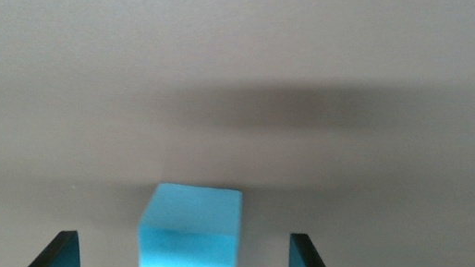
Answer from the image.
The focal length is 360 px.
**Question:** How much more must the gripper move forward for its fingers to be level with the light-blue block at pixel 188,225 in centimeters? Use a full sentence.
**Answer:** For the fingertips to be even with the light-blue block at pixel 188,225, the arm must advance 5.0 cm.

